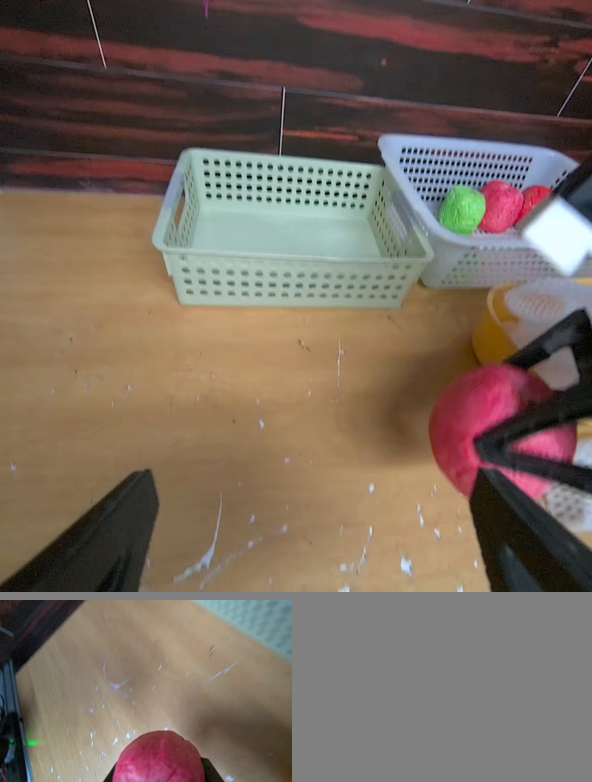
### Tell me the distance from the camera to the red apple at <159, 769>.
~6.3 centimeters.

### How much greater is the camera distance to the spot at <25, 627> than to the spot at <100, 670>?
~16.6 centimeters.

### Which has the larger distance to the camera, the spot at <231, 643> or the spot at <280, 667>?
The spot at <231, 643>.

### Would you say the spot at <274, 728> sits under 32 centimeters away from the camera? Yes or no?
Yes.

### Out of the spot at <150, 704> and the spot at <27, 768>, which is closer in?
The spot at <150, 704>.

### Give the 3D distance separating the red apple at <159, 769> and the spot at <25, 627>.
~62.3 centimeters.

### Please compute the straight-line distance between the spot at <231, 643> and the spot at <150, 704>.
~16.5 centimeters.

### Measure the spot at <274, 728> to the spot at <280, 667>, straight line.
~8.0 centimeters.

